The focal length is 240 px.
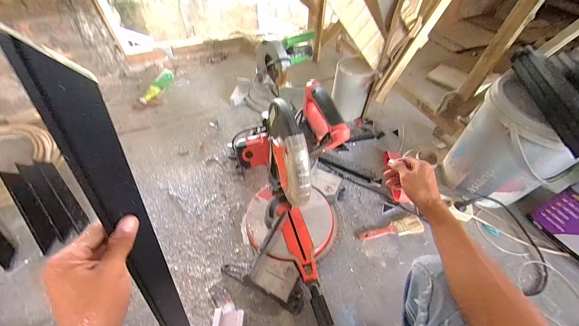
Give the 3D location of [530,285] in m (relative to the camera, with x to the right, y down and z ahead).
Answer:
(0.687, 0.348, 0.699)

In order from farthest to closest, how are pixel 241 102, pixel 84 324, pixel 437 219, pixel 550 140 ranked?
1. pixel 241 102
2. pixel 550 140
3. pixel 437 219
4. pixel 84 324

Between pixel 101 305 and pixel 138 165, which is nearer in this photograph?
pixel 101 305

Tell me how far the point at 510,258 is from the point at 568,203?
0.720 ft

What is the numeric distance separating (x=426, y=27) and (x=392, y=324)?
36.17 inches

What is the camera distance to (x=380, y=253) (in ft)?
2.507

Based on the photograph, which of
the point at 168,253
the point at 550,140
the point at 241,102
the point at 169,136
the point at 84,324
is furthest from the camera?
the point at 241,102

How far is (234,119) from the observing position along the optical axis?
1.119 m

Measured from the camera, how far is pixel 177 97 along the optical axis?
46.38 inches

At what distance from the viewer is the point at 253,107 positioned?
3.799 feet

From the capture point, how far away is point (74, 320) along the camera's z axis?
8.93 inches

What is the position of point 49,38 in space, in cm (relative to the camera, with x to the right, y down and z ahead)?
(-102.4, -52.9, 104.5)

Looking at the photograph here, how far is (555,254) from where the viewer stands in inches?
28.93

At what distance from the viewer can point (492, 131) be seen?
0.720m

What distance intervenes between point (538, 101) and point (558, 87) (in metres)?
0.066

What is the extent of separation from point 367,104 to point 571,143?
63.1 centimetres

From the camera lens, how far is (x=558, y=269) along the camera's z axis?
2.353 feet

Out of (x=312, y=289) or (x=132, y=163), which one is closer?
(x=312, y=289)

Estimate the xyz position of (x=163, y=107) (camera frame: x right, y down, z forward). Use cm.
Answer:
(-58.1, -25.5, 113.3)

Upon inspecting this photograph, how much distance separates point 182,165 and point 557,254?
1272mm

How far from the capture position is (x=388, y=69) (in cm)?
91.6

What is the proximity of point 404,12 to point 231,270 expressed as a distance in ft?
3.140
